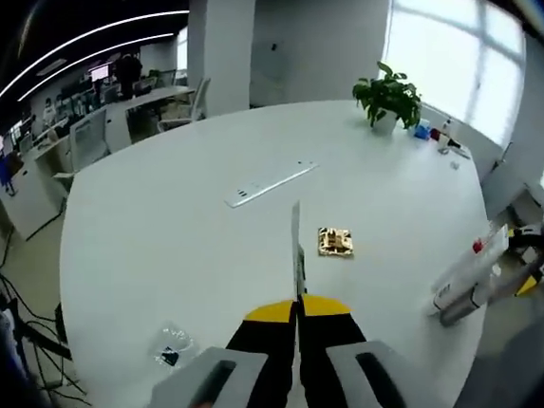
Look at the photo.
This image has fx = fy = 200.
Is the table at 167,233 further back in the scene than the white power strip at 270,181? Write 1 for yes and 0 for no.
Answer: 0
what depth is the potted plant at 386,96 at
Use inches.
Answer: Roughly 27.4 in.
Would you say the point at 282,89 or the point at 392,291 is farther from the camera?
Answer: The point at 282,89.
